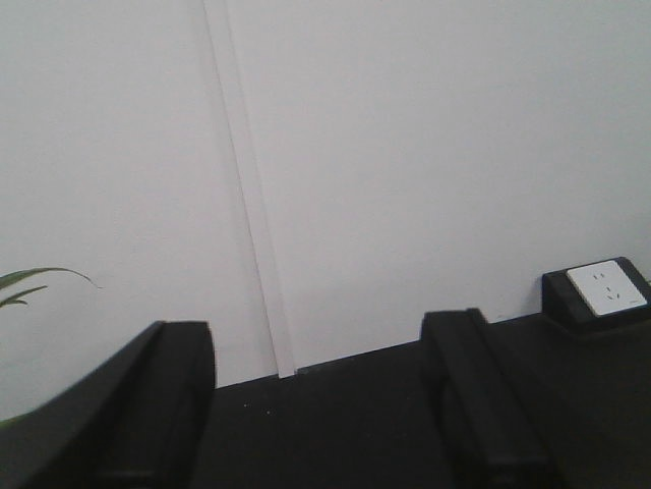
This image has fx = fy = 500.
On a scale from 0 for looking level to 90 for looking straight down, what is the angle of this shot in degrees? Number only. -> 20
